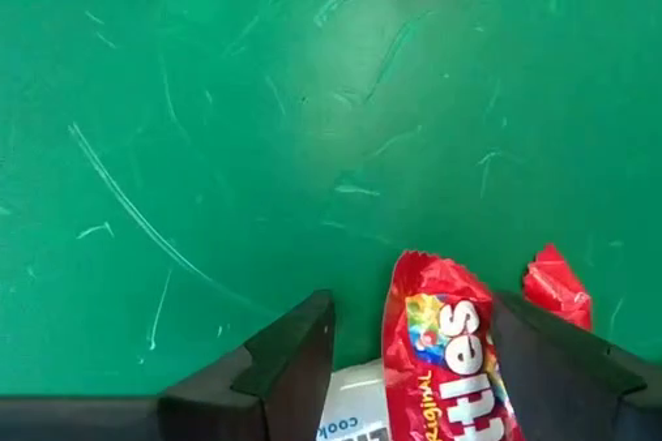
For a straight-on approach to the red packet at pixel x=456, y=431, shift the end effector 9 mm right and 23 mm down.
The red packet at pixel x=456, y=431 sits 101 mm from the camera.
